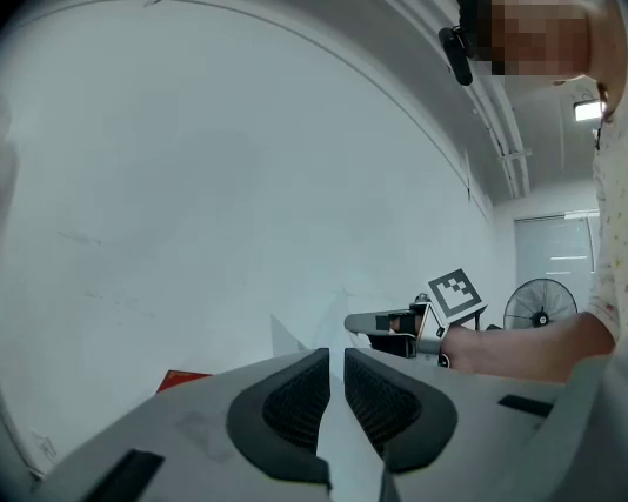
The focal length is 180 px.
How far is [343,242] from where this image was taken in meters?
0.56

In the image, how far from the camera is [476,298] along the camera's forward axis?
0.16 metres

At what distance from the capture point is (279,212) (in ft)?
1.57

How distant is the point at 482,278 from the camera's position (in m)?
1.33

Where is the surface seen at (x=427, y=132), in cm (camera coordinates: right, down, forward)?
(73.9, -81.7, 93.5)

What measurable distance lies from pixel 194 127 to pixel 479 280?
2.16 metres

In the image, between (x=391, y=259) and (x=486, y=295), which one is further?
(x=486, y=295)

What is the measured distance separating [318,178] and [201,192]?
332mm

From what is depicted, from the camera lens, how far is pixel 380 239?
643 millimetres

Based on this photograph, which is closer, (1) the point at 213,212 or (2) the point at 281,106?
(1) the point at 213,212

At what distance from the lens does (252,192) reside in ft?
1.47

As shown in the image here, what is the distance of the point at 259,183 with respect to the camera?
45.8 cm

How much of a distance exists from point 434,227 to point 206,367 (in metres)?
1.14

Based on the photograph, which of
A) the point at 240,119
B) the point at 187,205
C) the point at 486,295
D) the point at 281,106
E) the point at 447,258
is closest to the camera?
the point at 187,205

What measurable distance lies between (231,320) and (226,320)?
1.1 cm

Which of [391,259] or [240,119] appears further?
[391,259]

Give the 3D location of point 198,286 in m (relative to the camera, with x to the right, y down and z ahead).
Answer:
(-0.271, 0.079, 0.375)

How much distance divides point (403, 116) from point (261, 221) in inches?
40.44

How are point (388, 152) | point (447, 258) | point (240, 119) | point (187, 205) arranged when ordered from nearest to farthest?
point (187, 205), point (240, 119), point (388, 152), point (447, 258)

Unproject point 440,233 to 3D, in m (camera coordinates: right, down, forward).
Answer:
(0.730, -0.112, 0.883)

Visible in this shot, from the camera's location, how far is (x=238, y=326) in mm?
406

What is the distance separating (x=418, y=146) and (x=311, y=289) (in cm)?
101.2

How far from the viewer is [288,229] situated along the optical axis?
0.49m
